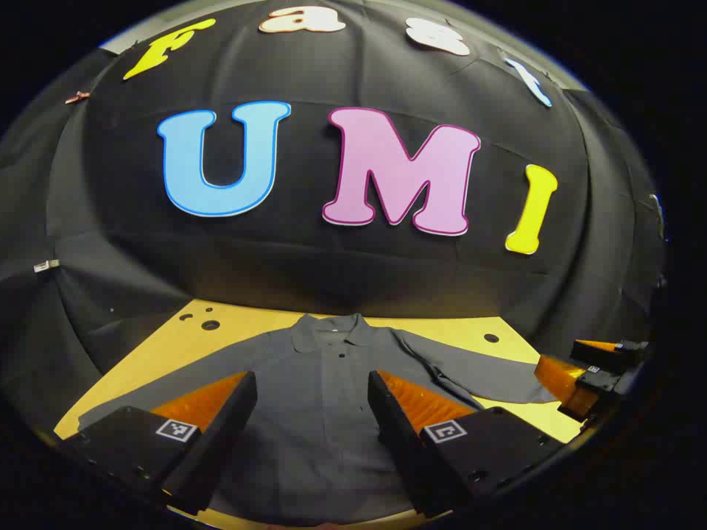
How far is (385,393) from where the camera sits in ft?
0.389

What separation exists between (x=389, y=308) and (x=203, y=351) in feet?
1.716

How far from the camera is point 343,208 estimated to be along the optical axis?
50.3 cm

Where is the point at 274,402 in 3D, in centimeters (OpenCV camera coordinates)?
(-13.4, 28.9, 34.8)

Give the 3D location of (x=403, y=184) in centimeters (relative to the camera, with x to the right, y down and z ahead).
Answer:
(11.5, -19.8, 48.2)

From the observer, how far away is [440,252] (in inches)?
23.12

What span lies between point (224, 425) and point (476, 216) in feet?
2.091

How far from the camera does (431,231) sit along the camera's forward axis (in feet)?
1.794

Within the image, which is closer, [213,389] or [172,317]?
[213,389]

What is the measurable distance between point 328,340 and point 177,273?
50.8 centimetres

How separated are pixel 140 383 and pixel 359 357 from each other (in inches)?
19.97

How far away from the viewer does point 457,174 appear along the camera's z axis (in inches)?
18.79

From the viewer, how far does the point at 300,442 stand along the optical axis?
0.267 metres

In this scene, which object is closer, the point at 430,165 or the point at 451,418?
the point at 451,418

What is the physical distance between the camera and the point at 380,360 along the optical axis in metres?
0.519

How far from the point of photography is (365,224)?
0.531m

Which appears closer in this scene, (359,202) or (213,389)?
(213,389)
